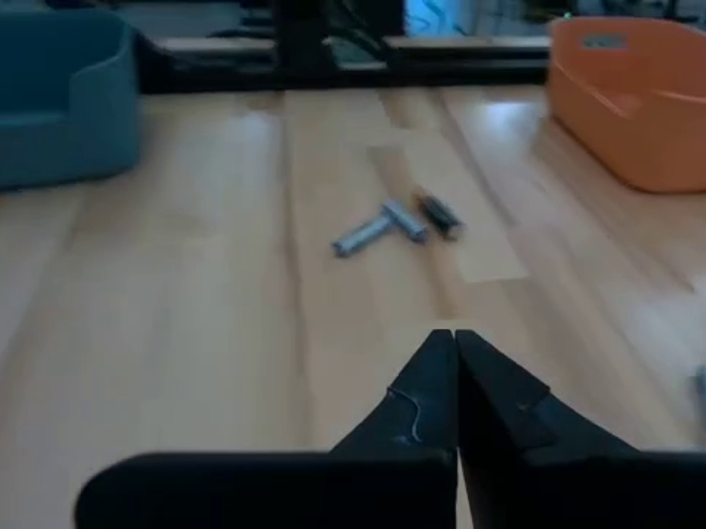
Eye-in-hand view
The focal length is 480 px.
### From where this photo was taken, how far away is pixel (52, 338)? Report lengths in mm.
246 mm.

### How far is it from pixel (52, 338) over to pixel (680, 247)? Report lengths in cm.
36.6 cm.

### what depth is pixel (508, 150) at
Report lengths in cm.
39.6 cm.

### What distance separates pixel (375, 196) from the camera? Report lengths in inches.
13.5 in.

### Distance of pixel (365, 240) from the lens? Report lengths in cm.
29.5 cm.

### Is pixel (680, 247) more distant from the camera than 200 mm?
Yes.

